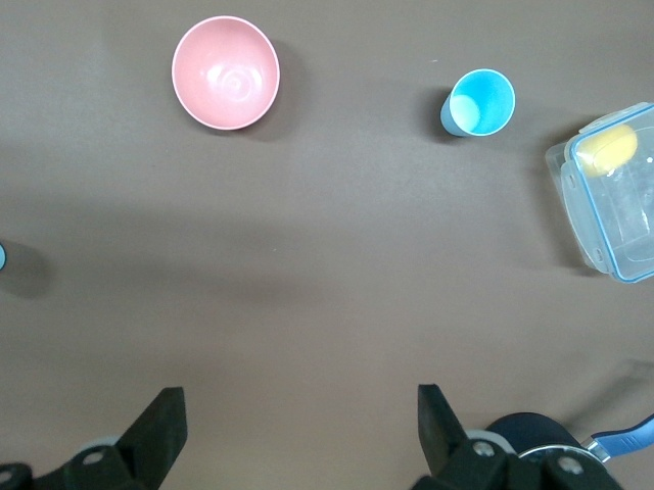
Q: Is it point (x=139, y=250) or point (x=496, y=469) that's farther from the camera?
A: point (x=139, y=250)
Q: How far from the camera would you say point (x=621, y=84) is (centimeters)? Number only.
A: 53.6
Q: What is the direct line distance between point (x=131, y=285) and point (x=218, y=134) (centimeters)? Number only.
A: 26.0
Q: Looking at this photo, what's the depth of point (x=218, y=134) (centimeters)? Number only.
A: 55.2
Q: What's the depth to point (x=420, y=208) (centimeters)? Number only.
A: 56.5
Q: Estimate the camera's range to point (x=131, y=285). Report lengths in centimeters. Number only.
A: 58.8
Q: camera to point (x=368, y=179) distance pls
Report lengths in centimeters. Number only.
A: 56.0
